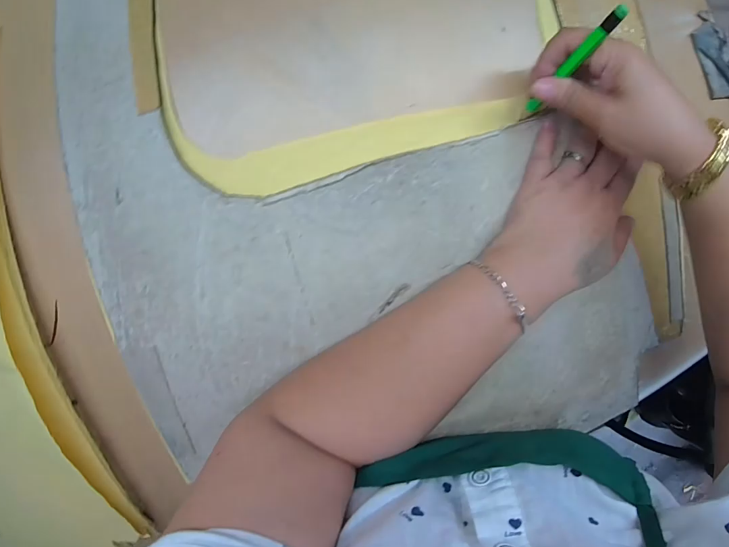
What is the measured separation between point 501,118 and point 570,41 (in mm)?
74

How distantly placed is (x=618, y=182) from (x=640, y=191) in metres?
0.055

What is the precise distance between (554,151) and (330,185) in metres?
0.154

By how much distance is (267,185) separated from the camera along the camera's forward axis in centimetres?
25.4

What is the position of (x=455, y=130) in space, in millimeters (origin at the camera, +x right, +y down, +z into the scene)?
(57, -92, 251)

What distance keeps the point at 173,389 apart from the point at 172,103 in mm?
201

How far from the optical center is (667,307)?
29.6cm

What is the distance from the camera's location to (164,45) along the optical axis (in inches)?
8.85

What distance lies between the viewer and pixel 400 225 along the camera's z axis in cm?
26.6

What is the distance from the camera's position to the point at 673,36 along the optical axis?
0.244 metres

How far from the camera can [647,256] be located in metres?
0.288

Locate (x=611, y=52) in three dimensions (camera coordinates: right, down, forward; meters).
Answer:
(0.130, -0.119, 0.171)

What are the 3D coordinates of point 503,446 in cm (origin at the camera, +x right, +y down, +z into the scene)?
(8.1, 10.8, 22.9)

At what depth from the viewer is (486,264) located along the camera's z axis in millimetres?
241

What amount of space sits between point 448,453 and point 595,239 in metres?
0.162

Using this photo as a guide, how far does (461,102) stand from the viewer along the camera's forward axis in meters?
0.252

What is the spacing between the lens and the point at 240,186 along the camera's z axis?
253 millimetres
